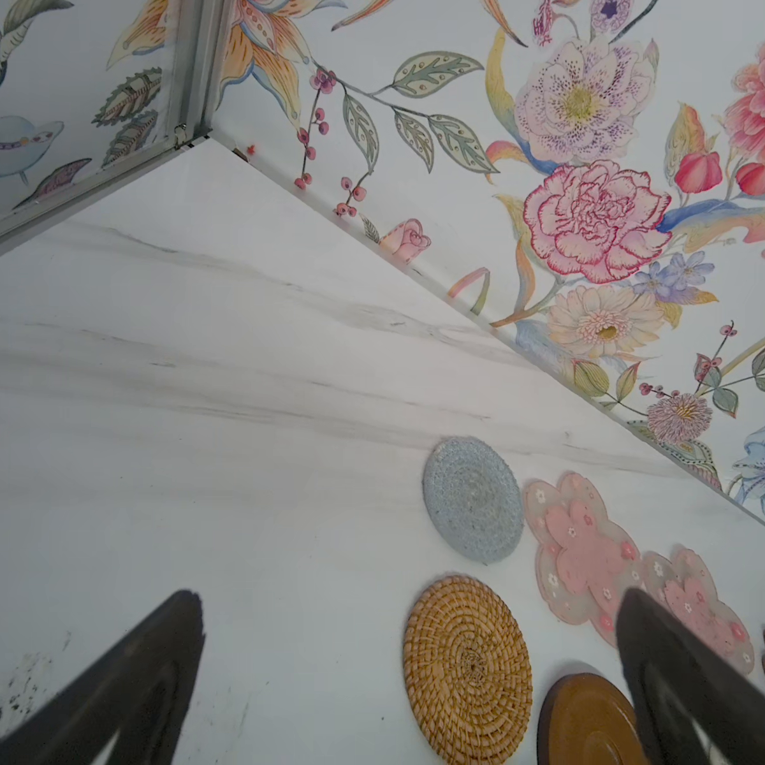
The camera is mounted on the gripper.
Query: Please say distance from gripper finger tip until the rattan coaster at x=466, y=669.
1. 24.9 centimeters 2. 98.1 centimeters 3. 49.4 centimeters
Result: 1
